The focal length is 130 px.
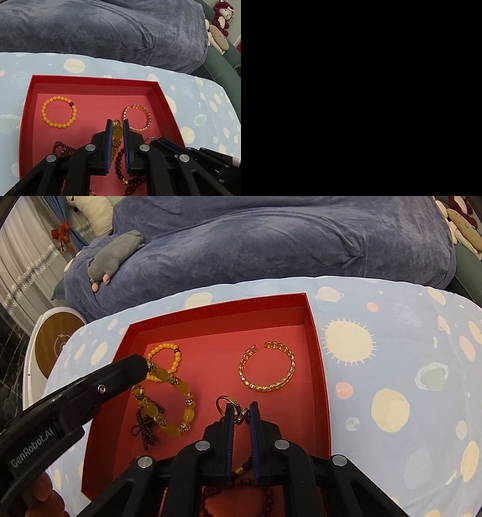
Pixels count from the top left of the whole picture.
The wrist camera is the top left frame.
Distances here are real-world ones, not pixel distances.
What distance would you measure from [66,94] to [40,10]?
65.6 centimetres

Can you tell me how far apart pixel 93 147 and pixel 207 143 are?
327 millimetres

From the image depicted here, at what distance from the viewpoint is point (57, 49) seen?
63.1cm

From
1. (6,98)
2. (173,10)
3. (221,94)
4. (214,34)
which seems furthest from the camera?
(214,34)

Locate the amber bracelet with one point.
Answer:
[117, 133]

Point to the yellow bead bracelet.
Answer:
[59,112]

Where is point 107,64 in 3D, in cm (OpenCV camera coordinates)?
(-3.2, -8.7, 32.0)

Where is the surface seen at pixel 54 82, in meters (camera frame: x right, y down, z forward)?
(-0.112, -0.025, 0.195)

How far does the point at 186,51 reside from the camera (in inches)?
34.09

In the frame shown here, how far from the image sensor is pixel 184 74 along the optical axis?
1.394ft

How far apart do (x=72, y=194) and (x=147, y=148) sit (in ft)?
0.177

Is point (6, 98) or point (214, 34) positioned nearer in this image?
point (6, 98)

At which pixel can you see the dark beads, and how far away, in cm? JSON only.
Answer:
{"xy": [60, 147], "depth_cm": 17.2}

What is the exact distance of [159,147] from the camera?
0.507 feet

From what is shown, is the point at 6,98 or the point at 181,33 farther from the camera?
the point at 181,33

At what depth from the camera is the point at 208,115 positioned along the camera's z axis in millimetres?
340

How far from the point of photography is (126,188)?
0.547ft

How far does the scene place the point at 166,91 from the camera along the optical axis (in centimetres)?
33.3

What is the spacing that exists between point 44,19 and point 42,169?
0.719 meters

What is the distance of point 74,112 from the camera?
20.8 cm
